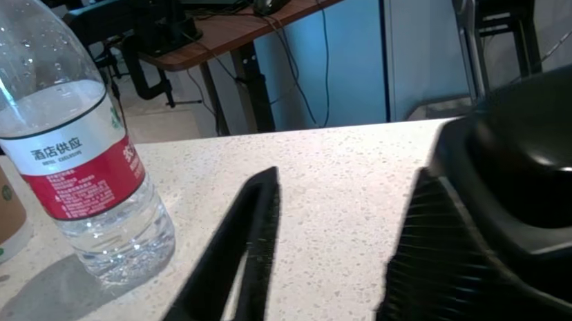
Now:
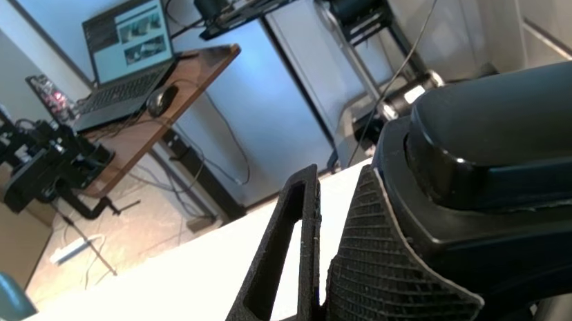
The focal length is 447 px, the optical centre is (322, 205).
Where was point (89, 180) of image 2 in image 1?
[165, 50]
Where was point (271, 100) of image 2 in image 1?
[347, 70]
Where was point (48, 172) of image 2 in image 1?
[126, 20]
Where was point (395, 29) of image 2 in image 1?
[525, 36]
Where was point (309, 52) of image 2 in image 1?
[409, 34]
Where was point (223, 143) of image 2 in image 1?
[282, 93]
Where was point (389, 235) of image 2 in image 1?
on the gripper
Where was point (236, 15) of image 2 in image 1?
out of view
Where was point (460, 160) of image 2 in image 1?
on the gripper
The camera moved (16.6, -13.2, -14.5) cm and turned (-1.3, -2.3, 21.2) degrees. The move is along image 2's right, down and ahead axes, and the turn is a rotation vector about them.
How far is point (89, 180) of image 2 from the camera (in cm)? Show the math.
Match in image 1: (165, 50)
Lens distortion: small
Without the rotation = (165, 50) rotated by (1.3, 2.3, -21.2) degrees = (137, 105)
Parallax in y = 105 - 180 = -75 px
Pixels from centre = 105 - 205 = -100 px
Depth = (focal length · move down - pixels from centre · move ahead) / parallax = (447 · (-13.2) - (-100) · (-14.5)) / (-75) = (-5900.4 - 1450) / (-75) = -7350.4 / (-75) = 98.0 cm
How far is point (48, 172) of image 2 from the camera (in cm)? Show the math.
Match in image 1: (126, 20)
Lens distortion: small
Without the rotation = (126, 20) rotated by (1.3, 2.3, -21.2) degrees = (91, 91)
Parallax in y = 91 - 172 = -81 px
Pixels from centre = 91 - 205 = -114 px
Depth = (focal length · move down - pixels from centre · move ahead) / parallax = (447 · (-13.2) - (-114) · (-14.5)) / (-81) = (-5900.4 - 1653) / (-81) = -7553.4 / (-81) = 93.3 cm
